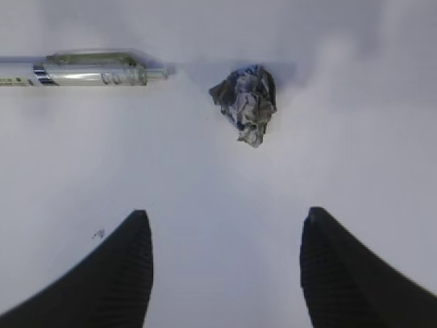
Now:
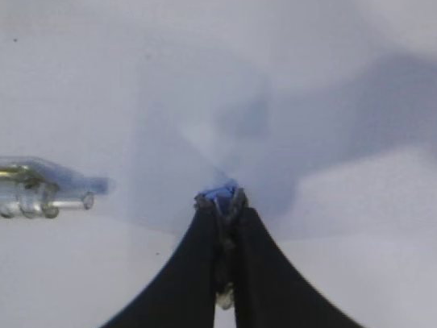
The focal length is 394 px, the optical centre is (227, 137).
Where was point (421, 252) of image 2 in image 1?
[380, 108]
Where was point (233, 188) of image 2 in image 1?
[256, 65]
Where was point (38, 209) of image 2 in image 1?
[136, 78]
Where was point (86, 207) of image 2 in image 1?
[165, 76]
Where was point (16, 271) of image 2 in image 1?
[115, 132]
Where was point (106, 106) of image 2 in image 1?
[177, 12]
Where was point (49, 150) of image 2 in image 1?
[141, 43]
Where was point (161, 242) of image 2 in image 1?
[209, 107]
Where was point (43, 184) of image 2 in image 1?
[138, 64]
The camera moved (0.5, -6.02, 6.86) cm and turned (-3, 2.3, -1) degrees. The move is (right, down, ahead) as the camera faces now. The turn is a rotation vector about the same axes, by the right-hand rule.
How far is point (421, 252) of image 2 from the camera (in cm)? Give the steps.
In image 1: (380, 108)
Lens distortion: small
With the camera's turn undone = (380, 108) rotated by (3, -2.3, 1) degrees = (363, 90)
Parallax in y = 90 - 252 = -162 px
Pixels from centre = 90 - 137 = -47 px
Depth = (focal length * move down - pixels from centre * move ahead) / parallax = (394 * (-6.02) - (-47) * 6.86) / (-162) = (-2371.88 - (-322.42)) / (-162) = -2049.46 / (-162) = 12.7 cm
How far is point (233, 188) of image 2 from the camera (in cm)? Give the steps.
In image 1: (256, 65)
Lens distortion: small
With the camera's turn undone = (256, 65) rotated by (3, -2.3, 1) degrees = (242, 44)
Parallax in y = 44 - 188 = -144 px
Pixels from centre = 44 - 137 = -93 px
Depth = (focal length * move down - pixels from centre * move ahead) / parallax = (394 * (-6.02) - (-93) * 6.86) / (-144) = (-2371.88 - (-637.98)) / (-144) = -1733.9 / (-144) = 12.0 cm
